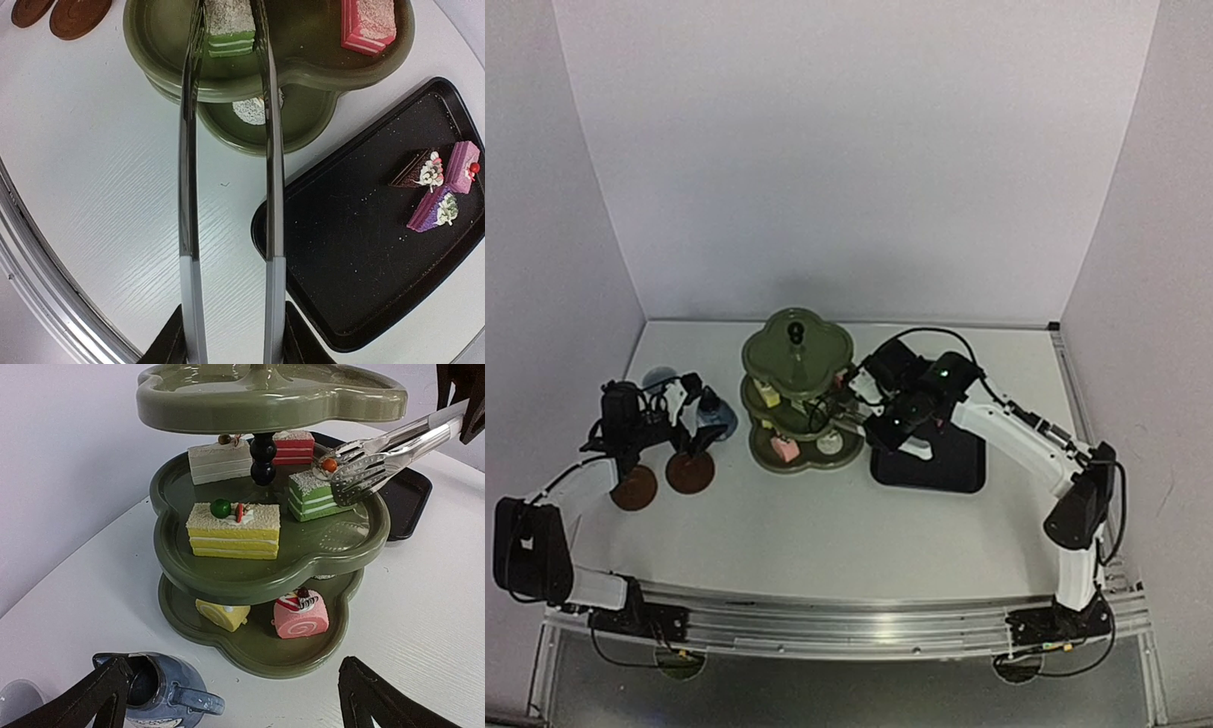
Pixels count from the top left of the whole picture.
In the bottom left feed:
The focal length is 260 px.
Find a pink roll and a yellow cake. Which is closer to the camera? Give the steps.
Pink roll: at (301, 615), depth ≈ 25.0 cm
Yellow cake: at (233, 529), depth ≈ 17.7 cm
Depths: 17.7 < 25.0
Closer to the camera: yellow cake
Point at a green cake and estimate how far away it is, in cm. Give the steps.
Pixel: (318, 494)
Endpoints: (311, 470), (322, 517)
Apparent size = √((322 − 311)² + (517 − 470)²) = 48 px
Actual size ≈ 4.1 cm
Distance from the camera = focal length × actual size ÷ apparent size = 260 × 4.1 ÷ 48 = 22.2 cm
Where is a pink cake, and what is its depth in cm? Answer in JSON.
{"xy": [294, 447], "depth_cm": 27.5}
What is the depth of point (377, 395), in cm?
10.6
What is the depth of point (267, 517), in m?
0.180
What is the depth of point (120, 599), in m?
0.347
